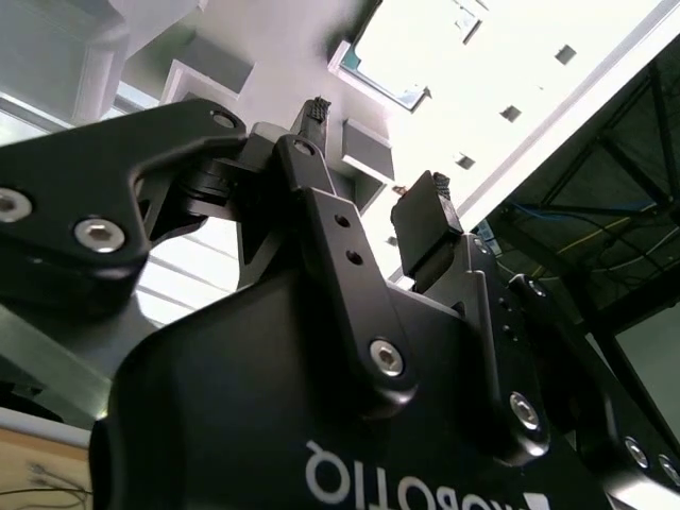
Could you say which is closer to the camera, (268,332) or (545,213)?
(268,332)

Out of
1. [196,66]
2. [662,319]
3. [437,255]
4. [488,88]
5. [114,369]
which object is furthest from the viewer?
[662,319]

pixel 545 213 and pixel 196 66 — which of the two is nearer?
pixel 196 66

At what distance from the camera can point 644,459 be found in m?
0.087

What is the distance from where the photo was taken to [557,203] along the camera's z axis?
1.224 metres

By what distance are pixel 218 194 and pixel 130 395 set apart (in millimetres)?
66

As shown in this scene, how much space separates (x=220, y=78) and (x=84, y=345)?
17.5 centimetres

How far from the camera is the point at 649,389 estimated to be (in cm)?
108.9

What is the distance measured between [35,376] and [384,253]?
0.909 ft

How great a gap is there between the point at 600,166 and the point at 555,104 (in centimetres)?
109.0

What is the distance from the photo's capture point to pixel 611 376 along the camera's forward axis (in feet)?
0.342

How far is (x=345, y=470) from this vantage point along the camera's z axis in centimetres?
6.0

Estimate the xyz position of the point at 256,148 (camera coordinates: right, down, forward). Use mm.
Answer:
(-22, -29, 116)

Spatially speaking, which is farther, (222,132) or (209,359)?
(222,132)

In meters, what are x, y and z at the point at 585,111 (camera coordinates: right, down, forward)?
(0.148, -0.085, 0.249)

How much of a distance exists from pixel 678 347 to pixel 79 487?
1.494 meters

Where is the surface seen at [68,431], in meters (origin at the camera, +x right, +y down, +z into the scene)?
(-0.572, 0.379, 0.884)

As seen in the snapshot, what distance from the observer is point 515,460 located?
0.242 ft

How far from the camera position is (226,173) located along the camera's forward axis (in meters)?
0.111

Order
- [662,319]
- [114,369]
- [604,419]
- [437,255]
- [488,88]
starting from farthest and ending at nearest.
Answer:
1. [662,319]
2. [488,88]
3. [437,255]
4. [604,419]
5. [114,369]

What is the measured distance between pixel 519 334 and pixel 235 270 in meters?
0.276

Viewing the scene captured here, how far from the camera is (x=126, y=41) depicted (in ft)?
0.345

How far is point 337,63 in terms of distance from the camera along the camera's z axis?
0.716 feet
